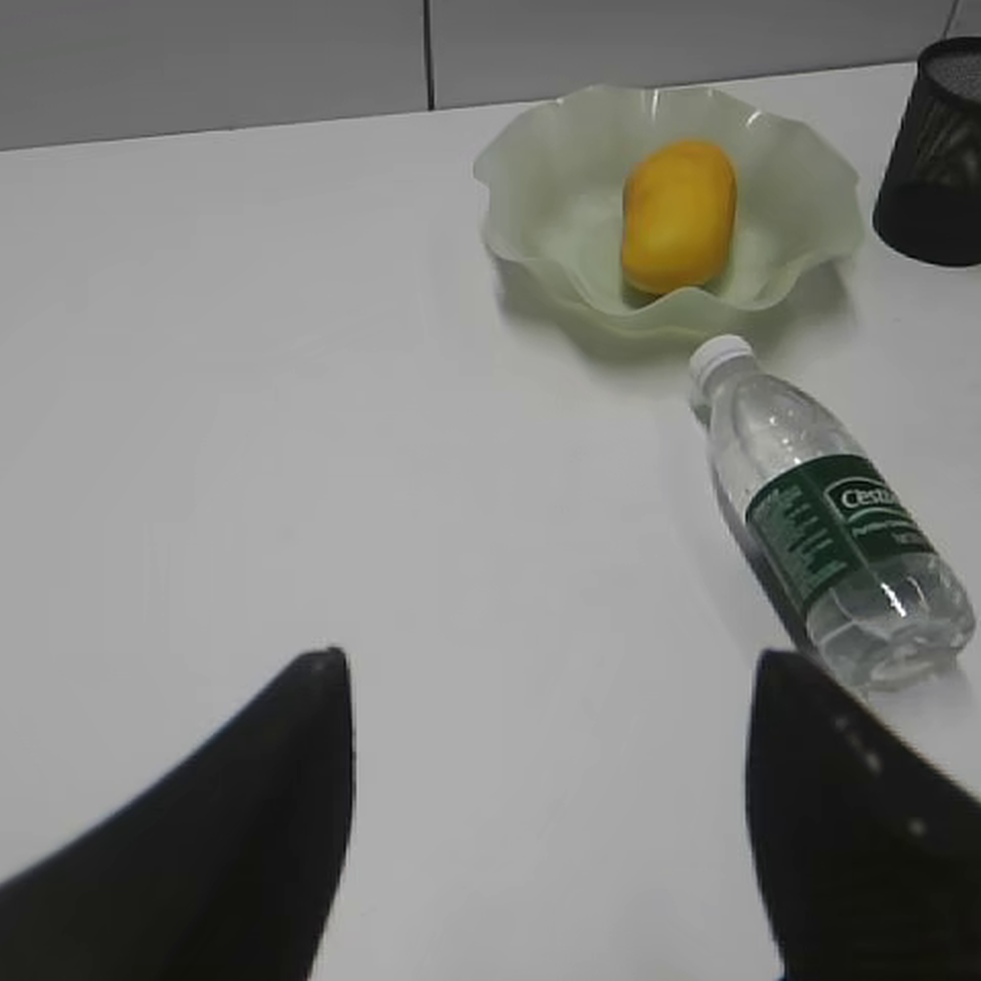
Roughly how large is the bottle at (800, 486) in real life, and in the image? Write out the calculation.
True size ≈ 17.4 cm
Edge pixels: (706, 345), (924, 672)
Size in the image = √((924 - 706)² + (672 - 345)²) = 393 px
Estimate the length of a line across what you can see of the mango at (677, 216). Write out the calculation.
True size ≈ 5.9 cm
Edge pixels: (624, 215), (733, 219)
Size in the image = √((733 - 624)² + (219 - 215)²) = 109 px
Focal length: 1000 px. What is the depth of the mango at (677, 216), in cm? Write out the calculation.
Depth = focal length · true size / size in the image = 1000 · 5.9 / 109 = 54.1 cm
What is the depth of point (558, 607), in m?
0.42
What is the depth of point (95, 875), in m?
0.07
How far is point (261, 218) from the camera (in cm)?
61.0
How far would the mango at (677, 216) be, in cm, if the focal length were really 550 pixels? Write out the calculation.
Depth = focal length · true size / size in the image = 550 · 5.9 / 109 = 29.8 cm
